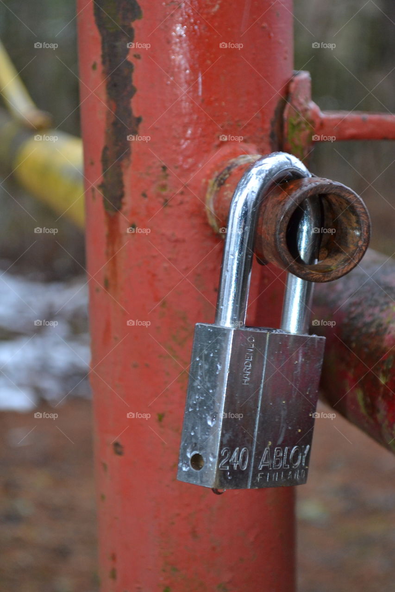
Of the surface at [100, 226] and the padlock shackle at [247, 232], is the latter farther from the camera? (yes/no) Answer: No.
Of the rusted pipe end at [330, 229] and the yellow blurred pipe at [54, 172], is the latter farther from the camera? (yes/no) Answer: Yes.
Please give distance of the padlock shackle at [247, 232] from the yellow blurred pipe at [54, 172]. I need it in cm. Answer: ~44.8 centimeters.
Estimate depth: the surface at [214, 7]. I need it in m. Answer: ~0.344 meters.
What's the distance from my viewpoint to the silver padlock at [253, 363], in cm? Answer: ~32.1 centimeters.
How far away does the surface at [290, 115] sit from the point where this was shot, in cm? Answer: ~36.6 centimeters.
